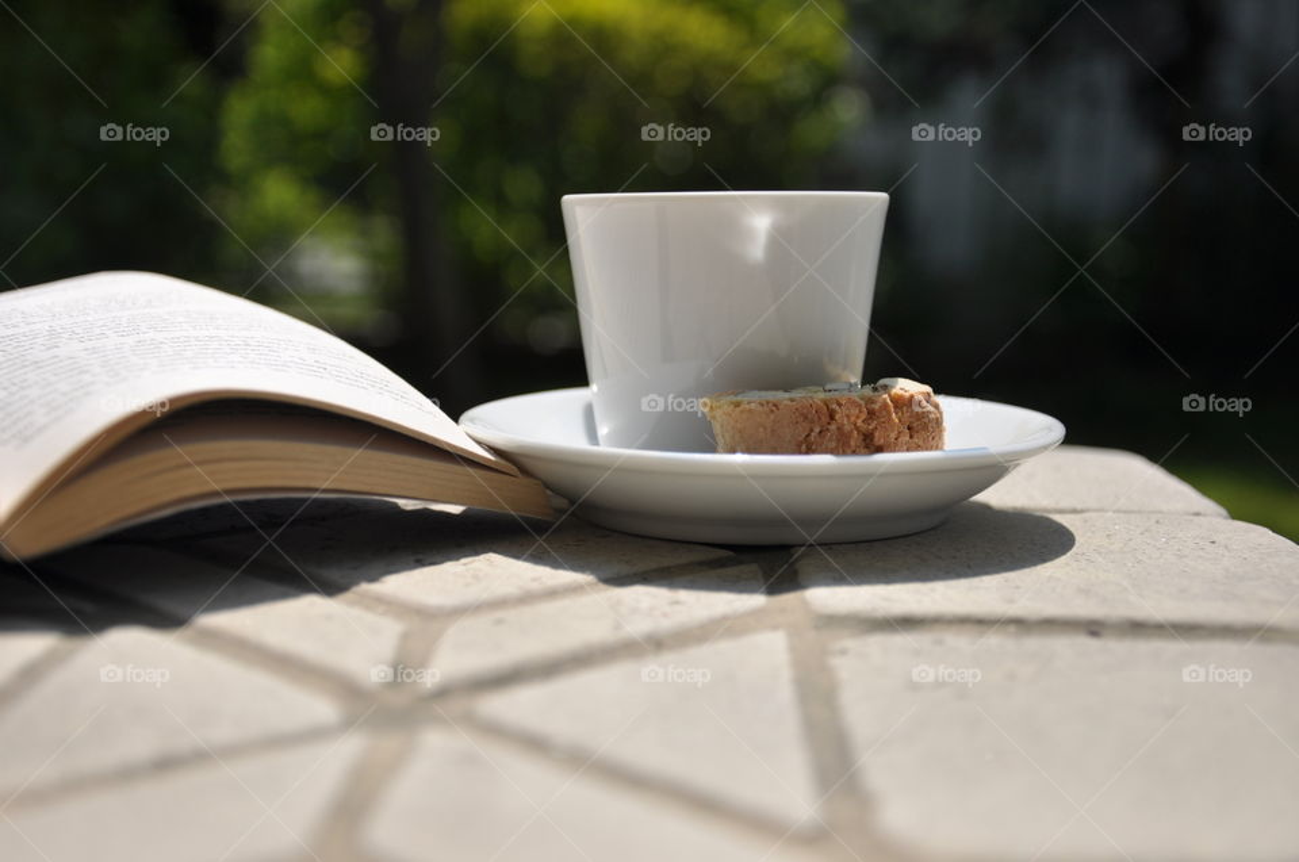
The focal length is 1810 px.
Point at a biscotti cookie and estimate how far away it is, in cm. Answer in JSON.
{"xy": [828, 418], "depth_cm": 44.4}
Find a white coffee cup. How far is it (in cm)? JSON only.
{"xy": [717, 301], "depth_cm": 48.0}
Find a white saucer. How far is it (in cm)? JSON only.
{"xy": [757, 477], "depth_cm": 40.8}
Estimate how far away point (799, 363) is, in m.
0.485
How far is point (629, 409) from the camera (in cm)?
49.2
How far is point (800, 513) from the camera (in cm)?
42.0
